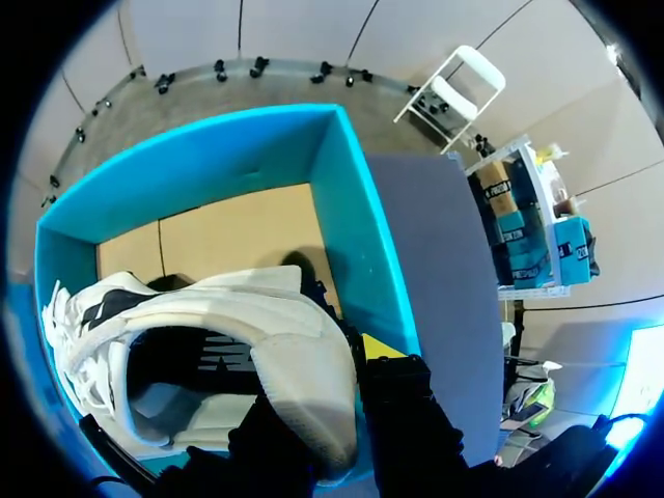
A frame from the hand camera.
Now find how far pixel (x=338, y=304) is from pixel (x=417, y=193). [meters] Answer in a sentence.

From pixel (x=417, y=193) to pixel (x=338, y=304) it is 0.215 meters.

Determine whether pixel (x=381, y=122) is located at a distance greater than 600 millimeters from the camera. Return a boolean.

true

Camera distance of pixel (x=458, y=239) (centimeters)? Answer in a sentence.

From where the picture was taken, pixel (x=458, y=239) is about 34.6 centimeters away.

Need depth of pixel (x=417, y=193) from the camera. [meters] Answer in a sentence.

In this image, the depth of pixel (x=417, y=193) is roughly 0.332 meters.

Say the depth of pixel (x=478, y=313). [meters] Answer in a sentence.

The range from the camera to pixel (x=478, y=313) is 0.339 meters.

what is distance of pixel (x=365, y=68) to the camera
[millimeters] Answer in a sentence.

The distance from the camera to pixel (x=365, y=68) is 1263 millimeters.

